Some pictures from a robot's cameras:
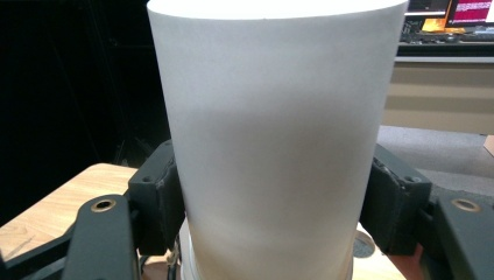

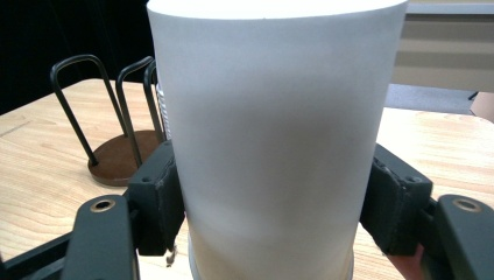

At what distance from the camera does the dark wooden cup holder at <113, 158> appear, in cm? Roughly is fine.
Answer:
32 centimetres
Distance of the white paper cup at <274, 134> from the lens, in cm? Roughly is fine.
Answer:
5 centimetres
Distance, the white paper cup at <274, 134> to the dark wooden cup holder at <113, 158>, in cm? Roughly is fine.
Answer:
32 centimetres
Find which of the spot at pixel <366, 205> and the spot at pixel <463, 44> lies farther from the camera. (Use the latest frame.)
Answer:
the spot at pixel <463, 44>
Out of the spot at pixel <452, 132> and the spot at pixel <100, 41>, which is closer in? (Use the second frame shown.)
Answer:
the spot at pixel <452, 132>
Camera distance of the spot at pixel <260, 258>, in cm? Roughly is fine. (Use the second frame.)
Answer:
6 centimetres
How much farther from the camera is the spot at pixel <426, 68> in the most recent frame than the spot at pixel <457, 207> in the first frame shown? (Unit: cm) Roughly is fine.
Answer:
125 centimetres
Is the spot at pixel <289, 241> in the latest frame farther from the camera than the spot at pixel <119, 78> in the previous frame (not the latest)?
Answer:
no
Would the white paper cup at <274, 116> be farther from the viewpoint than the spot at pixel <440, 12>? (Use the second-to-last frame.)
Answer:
no
